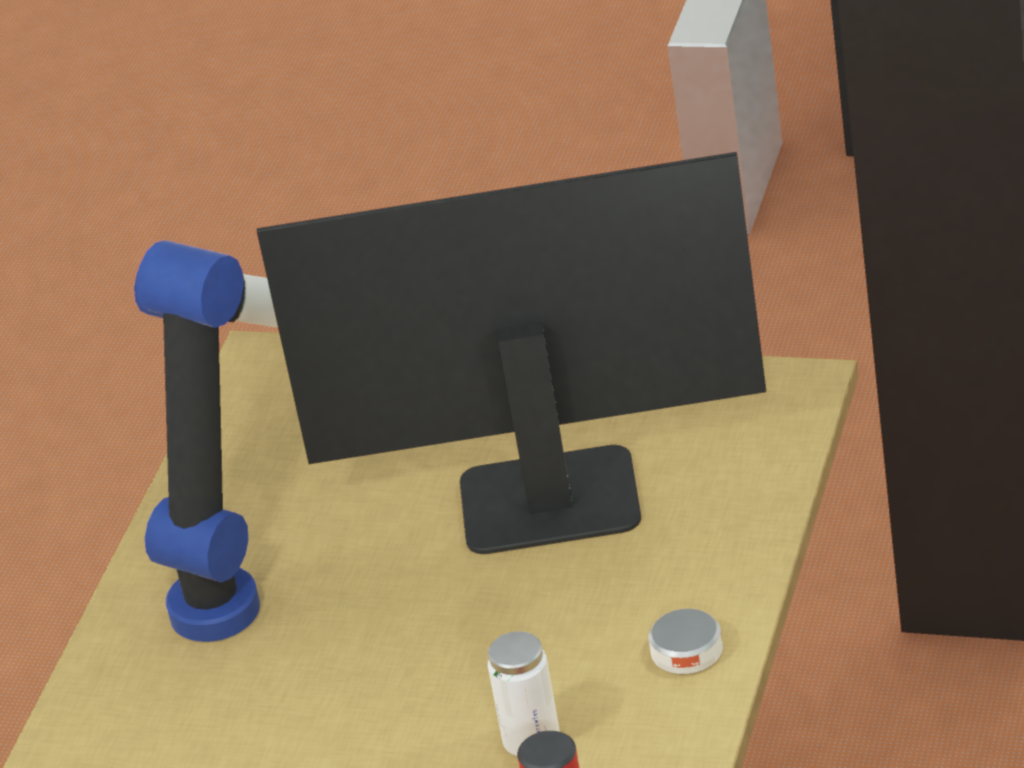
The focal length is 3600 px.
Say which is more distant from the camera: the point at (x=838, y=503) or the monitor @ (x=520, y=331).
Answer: The point at (x=838, y=503)
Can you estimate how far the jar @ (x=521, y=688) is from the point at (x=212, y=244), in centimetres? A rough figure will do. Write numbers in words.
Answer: Two hundred eighty-one centimetres
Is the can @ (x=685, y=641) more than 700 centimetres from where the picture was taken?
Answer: No
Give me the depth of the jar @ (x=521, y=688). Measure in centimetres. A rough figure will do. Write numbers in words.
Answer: Four hundred eight centimetres
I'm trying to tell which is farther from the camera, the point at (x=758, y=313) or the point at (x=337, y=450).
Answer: The point at (x=758, y=313)
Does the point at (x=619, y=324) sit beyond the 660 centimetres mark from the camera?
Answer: No
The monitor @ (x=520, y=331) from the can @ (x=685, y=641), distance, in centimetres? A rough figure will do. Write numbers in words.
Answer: Forty-three centimetres
